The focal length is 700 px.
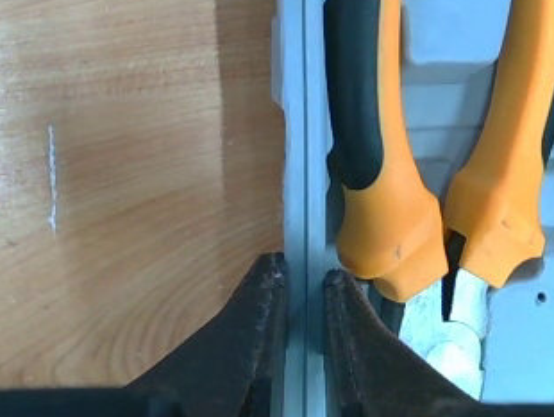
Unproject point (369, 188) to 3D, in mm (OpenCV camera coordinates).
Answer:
(18, -4, 138)

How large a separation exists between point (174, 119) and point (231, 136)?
13mm

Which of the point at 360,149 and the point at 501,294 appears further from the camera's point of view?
the point at 501,294

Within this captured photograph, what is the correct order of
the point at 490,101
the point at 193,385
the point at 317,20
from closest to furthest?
1. the point at 193,385
2. the point at 317,20
3. the point at 490,101

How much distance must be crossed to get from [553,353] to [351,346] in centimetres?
9.1

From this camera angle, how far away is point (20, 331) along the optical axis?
6.09 inches

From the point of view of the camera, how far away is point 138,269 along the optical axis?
0.16 m

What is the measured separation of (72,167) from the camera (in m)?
0.15

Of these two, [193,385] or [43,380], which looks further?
[43,380]

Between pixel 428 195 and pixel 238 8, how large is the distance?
0.06 meters

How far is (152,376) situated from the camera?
0.287 ft

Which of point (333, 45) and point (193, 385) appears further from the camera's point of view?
point (333, 45)

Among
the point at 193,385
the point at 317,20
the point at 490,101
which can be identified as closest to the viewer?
the point at 193,385

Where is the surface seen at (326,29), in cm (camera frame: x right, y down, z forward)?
(0.9, -3.4, 13.1)

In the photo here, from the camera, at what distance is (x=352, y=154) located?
0.14 meters

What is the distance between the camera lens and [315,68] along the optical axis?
0.13 meters

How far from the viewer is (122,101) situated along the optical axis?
0.15 metres

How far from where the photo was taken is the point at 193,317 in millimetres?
164

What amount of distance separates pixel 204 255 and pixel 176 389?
7.9cm

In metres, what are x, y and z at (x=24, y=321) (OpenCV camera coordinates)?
(-0.055, 0.024, 0.154)

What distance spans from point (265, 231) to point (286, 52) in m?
0.05

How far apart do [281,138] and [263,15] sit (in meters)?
0.03

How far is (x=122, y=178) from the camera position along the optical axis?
151mm
